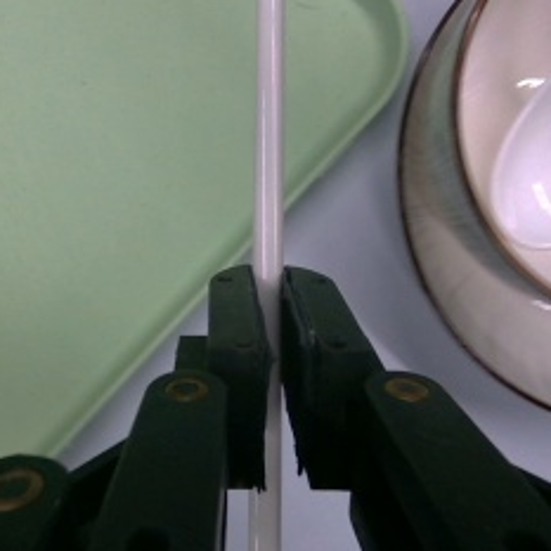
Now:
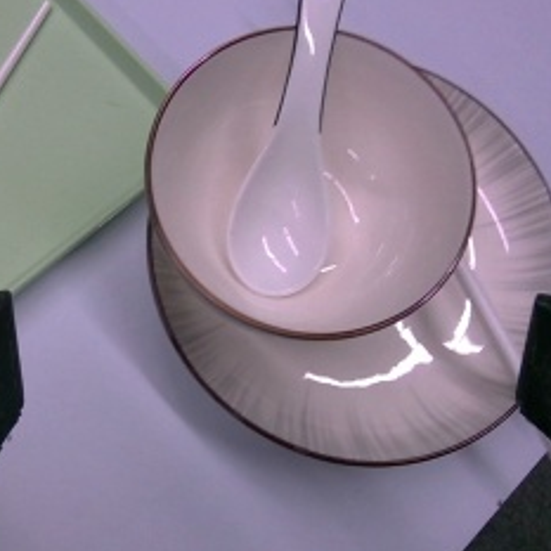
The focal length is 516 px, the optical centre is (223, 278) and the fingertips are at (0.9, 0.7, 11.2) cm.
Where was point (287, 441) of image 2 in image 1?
[550, 404]
